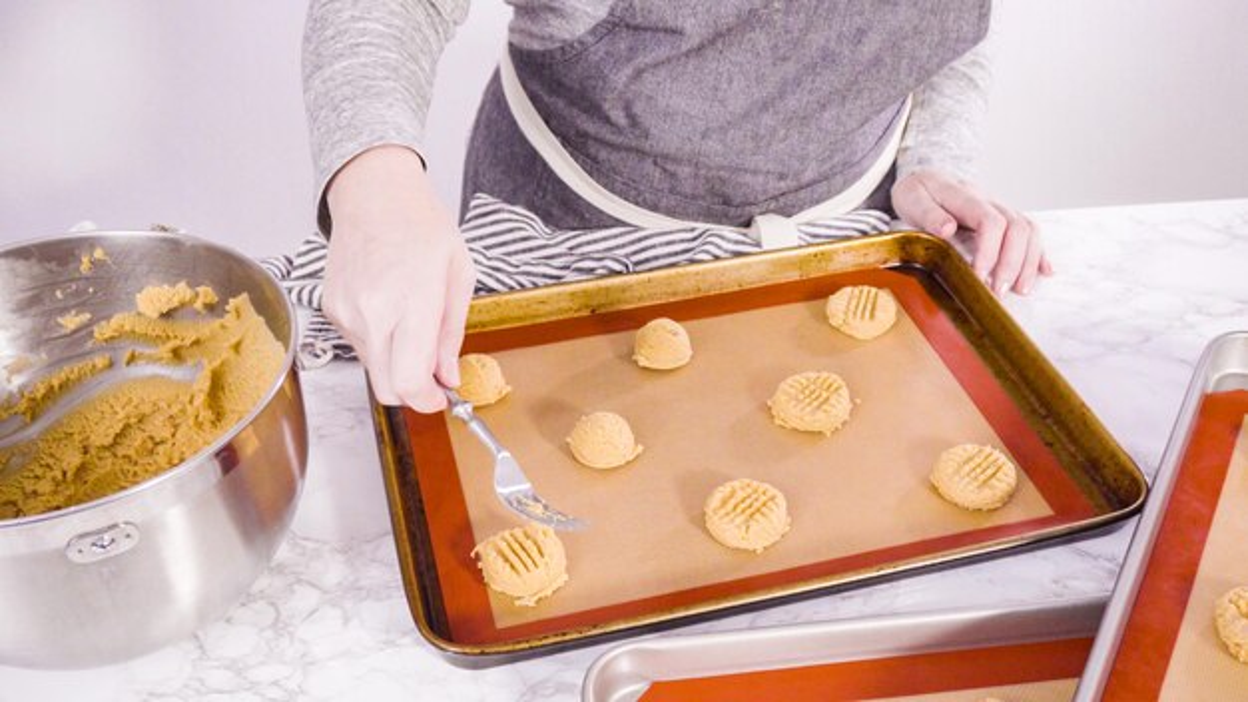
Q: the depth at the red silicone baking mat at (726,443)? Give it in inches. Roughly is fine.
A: 42 inches.
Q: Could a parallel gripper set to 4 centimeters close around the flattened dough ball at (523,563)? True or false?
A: False.
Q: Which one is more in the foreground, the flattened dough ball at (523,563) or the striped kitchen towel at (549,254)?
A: The flattened dough ball.
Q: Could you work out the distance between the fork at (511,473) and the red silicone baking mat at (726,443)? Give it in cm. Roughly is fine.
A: 15 centimeters.
